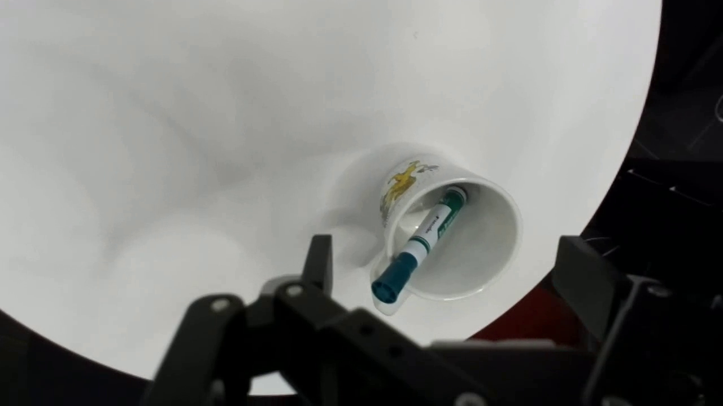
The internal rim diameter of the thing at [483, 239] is 0.09 m.
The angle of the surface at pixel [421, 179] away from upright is 5°.
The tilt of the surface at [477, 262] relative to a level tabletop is 78°.
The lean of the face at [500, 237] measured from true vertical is 14°.
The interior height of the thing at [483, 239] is 0.08 m.
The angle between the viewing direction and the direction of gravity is 23°.
